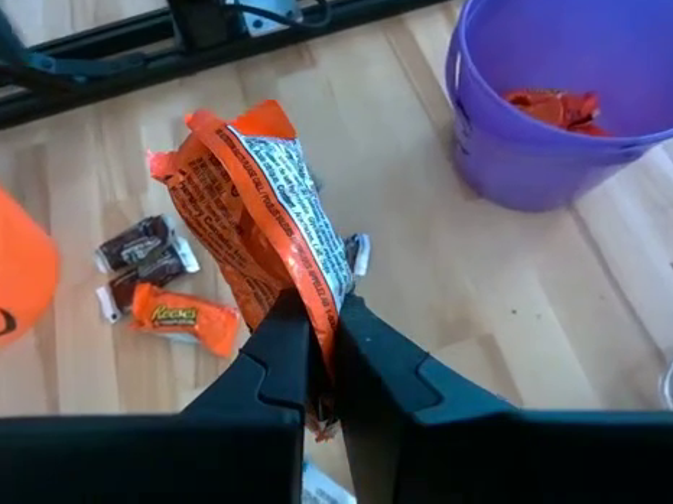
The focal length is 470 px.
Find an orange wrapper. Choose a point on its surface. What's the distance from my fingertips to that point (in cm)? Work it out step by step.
Where the fingertips would meet: pixel (331, 321), depth ≈ 10.9 cm
Orange wrapper: pixel (168, 311), depth ≈ 32.9 cm
Ahead = object depth − fingertip depth = 32.9 − 10.9 = 22.0 cm
Right of the fingertips ≈ -9.3 cm
Down from the fingertips ≈ 3.1 cm
Straight-line distance = √(ahead² + right² + down²) = √(22.0² + (-9.3)² + 3.1²) = 24.1 cm
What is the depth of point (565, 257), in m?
0.331
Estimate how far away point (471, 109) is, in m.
0.284
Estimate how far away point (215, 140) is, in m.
0.111
